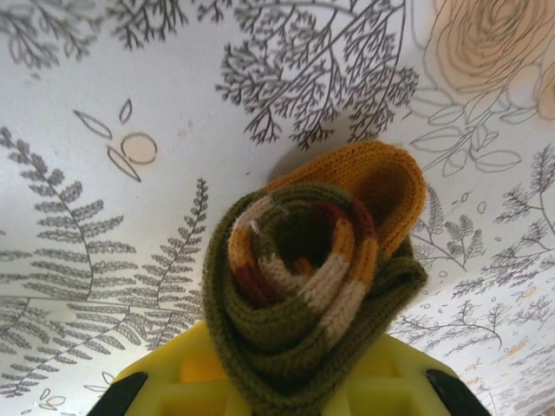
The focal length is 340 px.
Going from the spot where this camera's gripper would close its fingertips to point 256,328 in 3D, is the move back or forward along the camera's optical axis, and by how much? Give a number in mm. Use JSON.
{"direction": "back", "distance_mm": 31}

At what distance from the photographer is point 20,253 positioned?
79 millimetres

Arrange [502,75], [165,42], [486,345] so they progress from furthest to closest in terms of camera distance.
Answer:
[486,345] > [502,75] > [165,42]

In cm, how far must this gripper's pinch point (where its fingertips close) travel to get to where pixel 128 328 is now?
5.2

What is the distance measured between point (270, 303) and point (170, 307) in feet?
0.176

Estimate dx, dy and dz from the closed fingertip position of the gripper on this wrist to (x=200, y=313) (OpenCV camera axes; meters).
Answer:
(-0.029, 0.001, 0.019)

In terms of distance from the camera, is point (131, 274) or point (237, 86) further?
point (131, 274)

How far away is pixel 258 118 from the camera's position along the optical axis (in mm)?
77

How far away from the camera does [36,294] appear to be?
0.287ft

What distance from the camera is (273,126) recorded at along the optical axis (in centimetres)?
7.9

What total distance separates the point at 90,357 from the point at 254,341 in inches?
3.04

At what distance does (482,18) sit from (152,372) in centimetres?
10.6

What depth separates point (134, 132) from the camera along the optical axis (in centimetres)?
7.0

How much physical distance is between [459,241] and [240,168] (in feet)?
0.328

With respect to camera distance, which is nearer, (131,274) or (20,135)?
(20,135)

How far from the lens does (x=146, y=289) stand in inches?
3.88

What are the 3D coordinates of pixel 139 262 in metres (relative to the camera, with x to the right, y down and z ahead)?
(-0.038, 0.015, 0.092)

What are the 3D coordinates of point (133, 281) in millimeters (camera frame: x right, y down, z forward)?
(-42, 21, 95)

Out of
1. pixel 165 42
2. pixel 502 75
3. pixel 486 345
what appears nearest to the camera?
pixel 165 42

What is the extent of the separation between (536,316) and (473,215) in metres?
0.156

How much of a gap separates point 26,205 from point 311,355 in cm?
6.8

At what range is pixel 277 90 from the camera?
74mm

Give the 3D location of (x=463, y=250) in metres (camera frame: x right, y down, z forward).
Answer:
(0.077, 0.018, 0.142)

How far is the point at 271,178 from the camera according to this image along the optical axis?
88mm

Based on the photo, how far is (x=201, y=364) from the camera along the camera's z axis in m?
0.072

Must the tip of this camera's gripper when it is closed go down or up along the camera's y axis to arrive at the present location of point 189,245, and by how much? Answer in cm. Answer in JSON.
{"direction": "up", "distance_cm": 2.4}

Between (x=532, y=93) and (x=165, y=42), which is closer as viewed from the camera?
(x=165, y=42)
